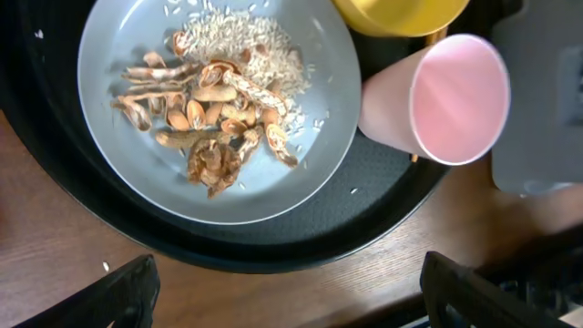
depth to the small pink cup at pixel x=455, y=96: 21.5 cm
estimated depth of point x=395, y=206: 26.5 cm
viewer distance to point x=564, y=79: 23.8 cm
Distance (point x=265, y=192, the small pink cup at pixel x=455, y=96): 15.9 cm
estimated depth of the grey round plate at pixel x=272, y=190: 23.1 cm
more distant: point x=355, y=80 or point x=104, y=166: point x=355, y=80
